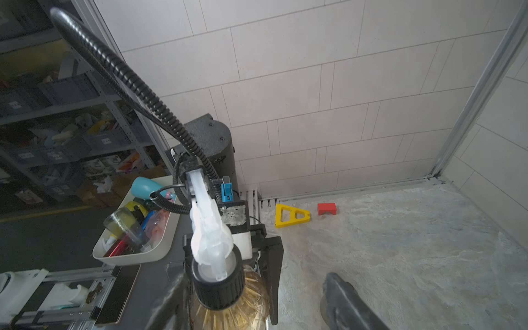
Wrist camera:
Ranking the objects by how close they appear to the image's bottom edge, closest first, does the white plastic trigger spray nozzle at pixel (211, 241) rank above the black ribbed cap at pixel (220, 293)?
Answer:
no
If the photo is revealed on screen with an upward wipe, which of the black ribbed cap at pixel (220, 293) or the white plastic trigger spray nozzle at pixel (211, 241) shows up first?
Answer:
the black ribbed cap
